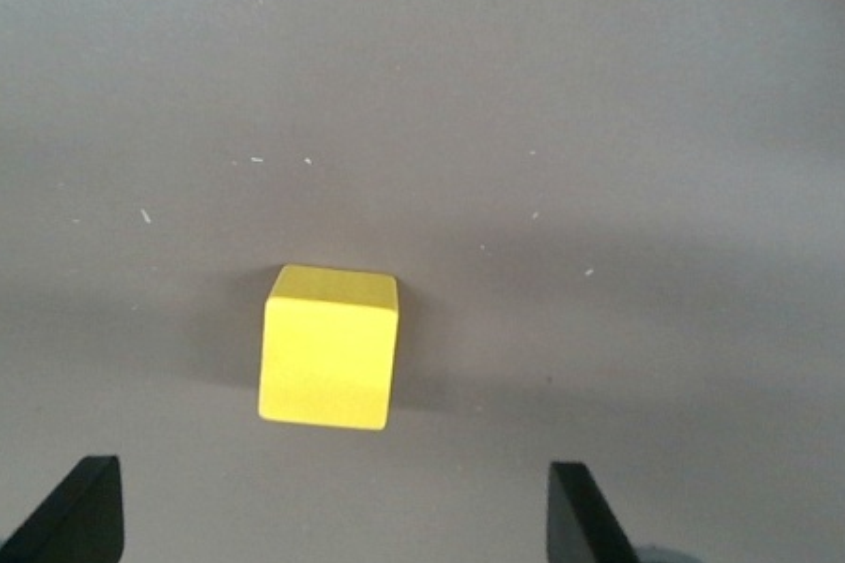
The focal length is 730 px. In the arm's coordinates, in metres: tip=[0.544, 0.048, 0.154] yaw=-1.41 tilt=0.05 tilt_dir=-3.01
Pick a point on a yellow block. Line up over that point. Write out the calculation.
Yellow block: at (329, 316)
Where the gripper would land: (358, 322)
Error right in the picture ≈ -0.011 m
Error up in the picture ≈ 0.003 m
Picture right, in the arm's axes = (cos(yaw), sin(yaw)) = (cos(-1.41), sin(-1.41)) = (0.160, -0.987)
Picture up, in the arm's axes = (-sin(yaw), cos(yaw)) = (0.987, 0.160)
Move = error right · picture right + error up · picture up = -0.011 · (0.160, -0.987) + 0.003 · (0.987, 0.160) = (0.001, 0.011) m
Target = tip + move = (0.544, 0.048) + (0.001, 0.011) = (0.545, 0.059) m
Length of the move = √(0.001² + 0.011²) = 0.011 m
Lined up to begin with (within 0.02 m)? 0.011 < 0.02, so yes
